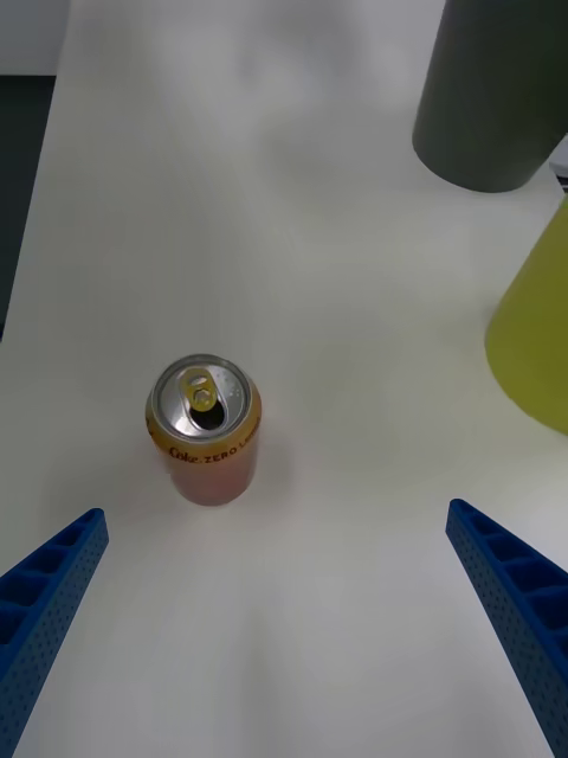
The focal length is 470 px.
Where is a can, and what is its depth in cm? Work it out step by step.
Location: (206, 424)
Edge pixels: (148, 429), (258, 429)
Size in the image = 258 − 148 = 110 px
Actual size ≈ 6.1 cm
Depth = focal length × actual size ÷ size in the image = 470 × 6.1 ÷ 110 = 26.1 cm
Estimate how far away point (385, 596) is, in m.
0.34
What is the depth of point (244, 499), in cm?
35.5
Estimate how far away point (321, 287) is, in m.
0.47
